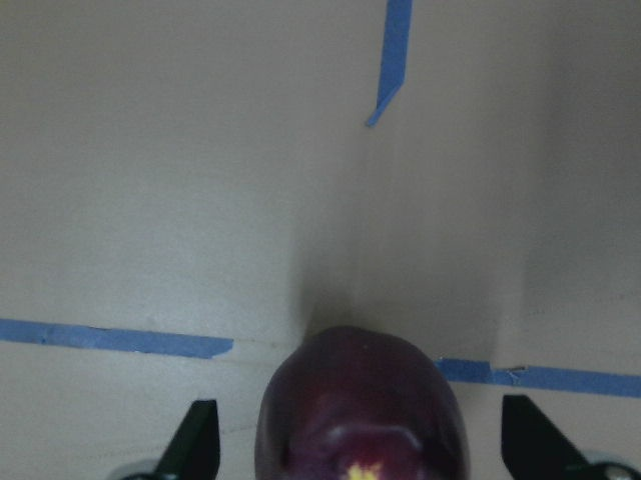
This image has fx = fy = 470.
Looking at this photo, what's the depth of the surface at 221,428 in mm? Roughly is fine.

About 205 mm

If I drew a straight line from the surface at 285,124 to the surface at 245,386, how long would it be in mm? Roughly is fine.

About 113 mm

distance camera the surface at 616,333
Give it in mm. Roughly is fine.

About 194 mm

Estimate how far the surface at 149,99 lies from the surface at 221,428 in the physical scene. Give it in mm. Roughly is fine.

About 144 mm

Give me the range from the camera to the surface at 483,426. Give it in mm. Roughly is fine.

About 200 mm

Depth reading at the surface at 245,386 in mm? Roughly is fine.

About 202 mm

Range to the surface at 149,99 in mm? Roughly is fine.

About 191 mm

